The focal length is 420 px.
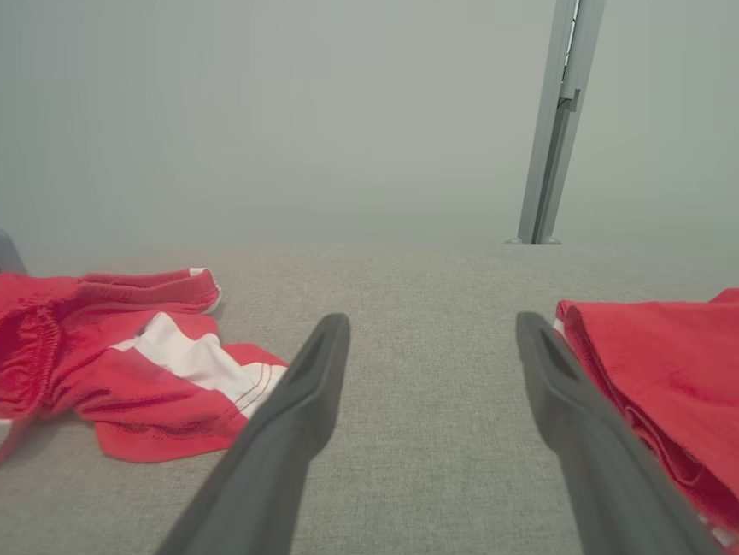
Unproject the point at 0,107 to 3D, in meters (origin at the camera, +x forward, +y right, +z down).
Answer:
(0.710, -0.557, -0.258)

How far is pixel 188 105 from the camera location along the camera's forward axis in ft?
2.266

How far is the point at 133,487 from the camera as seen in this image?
20.6cm

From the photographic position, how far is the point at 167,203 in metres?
0.770

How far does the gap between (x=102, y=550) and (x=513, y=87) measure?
2.288ft

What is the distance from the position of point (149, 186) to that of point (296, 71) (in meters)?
0.316

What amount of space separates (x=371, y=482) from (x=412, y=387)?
6.4 centimetres

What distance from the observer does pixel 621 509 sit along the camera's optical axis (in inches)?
2.11

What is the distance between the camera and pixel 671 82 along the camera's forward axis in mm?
603

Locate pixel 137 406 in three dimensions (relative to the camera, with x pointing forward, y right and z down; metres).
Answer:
(0.233, -0.120, 0.068)

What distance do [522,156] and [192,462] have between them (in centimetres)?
65.0

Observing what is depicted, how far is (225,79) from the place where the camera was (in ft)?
2.196

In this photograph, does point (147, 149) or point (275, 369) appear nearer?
point (275, 369)

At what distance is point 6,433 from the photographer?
8.46 inches

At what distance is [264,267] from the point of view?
39.0cm

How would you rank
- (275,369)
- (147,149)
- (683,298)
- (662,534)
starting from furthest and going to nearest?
(147,149)
(683,298)
(275,369)
(662,534)

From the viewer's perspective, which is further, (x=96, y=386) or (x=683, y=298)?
(x=683, y=298)

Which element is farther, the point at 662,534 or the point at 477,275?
the point at 477,275

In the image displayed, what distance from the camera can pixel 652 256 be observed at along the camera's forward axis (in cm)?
40.2

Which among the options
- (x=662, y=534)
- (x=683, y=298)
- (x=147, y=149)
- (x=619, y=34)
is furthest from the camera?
(x=147, y=149)

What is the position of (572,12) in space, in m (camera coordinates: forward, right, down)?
(0.585, 0.297, -0.393)

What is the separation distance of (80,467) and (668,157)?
843 mm

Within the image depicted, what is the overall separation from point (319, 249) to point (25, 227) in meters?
0.671
